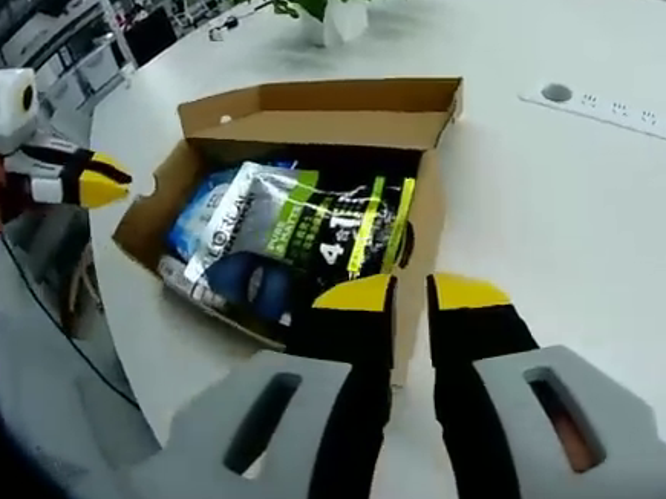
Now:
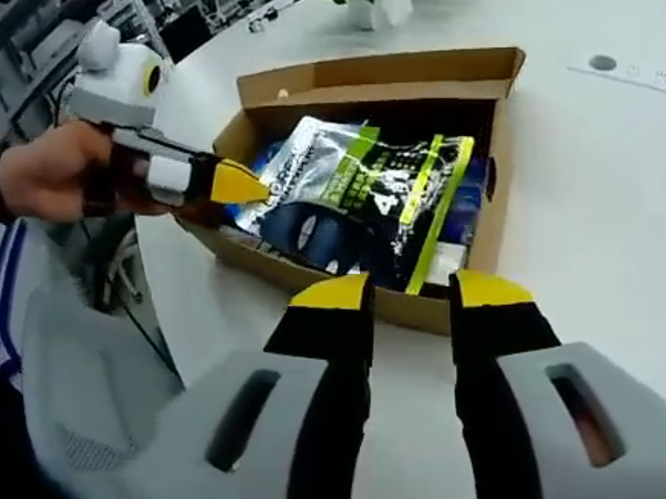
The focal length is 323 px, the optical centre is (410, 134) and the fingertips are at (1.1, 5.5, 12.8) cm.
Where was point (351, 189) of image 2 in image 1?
[295, 238]
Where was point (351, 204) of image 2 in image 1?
[297, 254]
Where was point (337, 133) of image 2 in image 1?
[277, 179]
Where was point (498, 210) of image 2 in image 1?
[422, 263]
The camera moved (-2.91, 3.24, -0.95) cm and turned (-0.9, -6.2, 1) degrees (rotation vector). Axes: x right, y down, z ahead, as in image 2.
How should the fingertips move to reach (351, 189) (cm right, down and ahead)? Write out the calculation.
In image 1: (295, 238)
Lens distortion: too large to triangulate
Estimated depth ≈ 22.1 cm
Right of the camera = (x − centre x) × depth / focal length = (351 − 410) × 22.1 / 323 = -4.0 cm
Down from the camera = (y − centre y) × depth / focal length = (189 − 134) × 22.1 / 323 = 3.8 cm
From the fingertips = (right, down, depth) − fingertips = (-4.0, 3.8, 22.1) − (1.1, 5.5, 12.8) = (-5.1, -1.7, 9.3) cm
Between the fingers? no
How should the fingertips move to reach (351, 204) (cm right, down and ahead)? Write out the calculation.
In image 1: (297, 254)
Lens distortion: too large to triangulate
Estimated depth ≈ 21.2 cm
Right of the camera ≈ -4.0 cm
Down from the camera ≈ 4.7 cm
From the fingertips = (right, down, depth) − fingertips = (-4.0, 4.7, 21.2) − (1.1, 5.5, 12.8) = (-5.1, -0.8, 8.4) cm
Between the fingers? no
